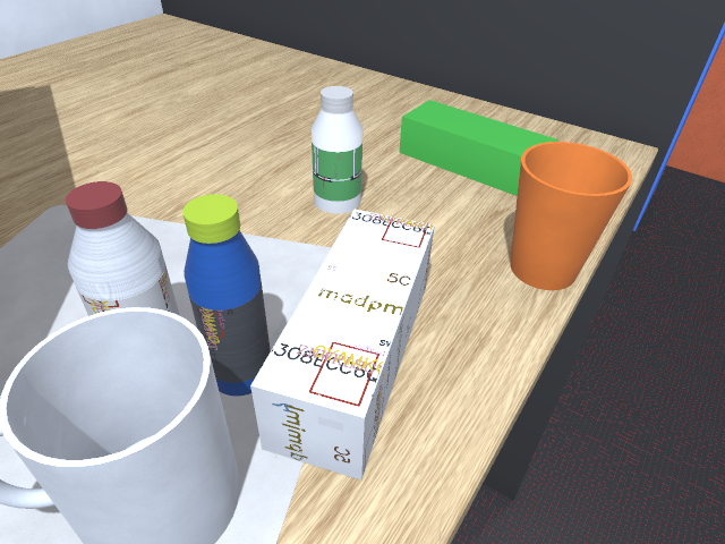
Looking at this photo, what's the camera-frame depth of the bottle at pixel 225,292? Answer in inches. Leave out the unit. 12.3
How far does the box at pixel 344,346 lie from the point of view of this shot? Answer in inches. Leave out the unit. 12.8
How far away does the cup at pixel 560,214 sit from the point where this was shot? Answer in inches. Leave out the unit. 16.1
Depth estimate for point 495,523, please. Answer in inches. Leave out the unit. 48.7
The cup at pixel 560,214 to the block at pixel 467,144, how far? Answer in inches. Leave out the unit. 8.1
